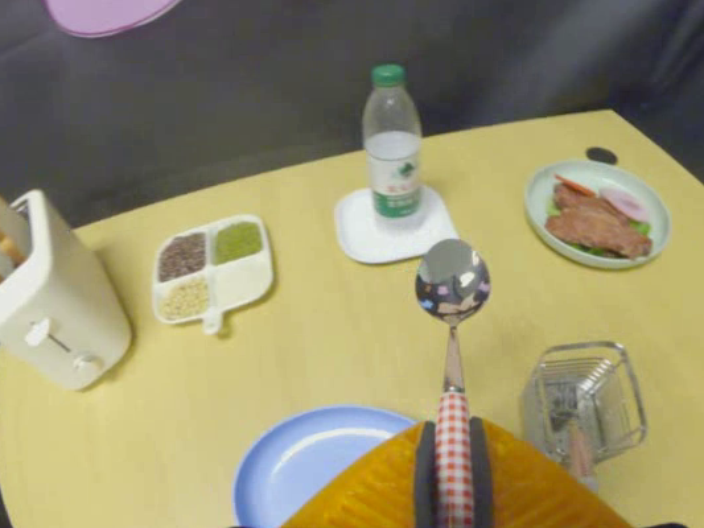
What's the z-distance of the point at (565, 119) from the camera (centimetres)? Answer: 72.2 centimetres.
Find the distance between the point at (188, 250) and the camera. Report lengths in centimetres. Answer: 54.2 centimetres.
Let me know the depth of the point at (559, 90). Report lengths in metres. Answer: 0.695 metres.
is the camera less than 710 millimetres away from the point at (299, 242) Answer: Yep.
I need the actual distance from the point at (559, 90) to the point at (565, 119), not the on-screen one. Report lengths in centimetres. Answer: 6.9 centimetres.
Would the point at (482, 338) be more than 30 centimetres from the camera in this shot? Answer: Yep.
